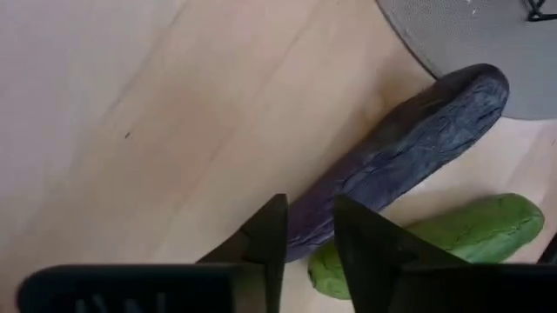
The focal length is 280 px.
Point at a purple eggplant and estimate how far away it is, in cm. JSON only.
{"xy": [433, 126], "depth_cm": 12.7}
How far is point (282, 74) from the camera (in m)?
0.132
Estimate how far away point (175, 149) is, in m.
0.122
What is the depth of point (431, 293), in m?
0.044
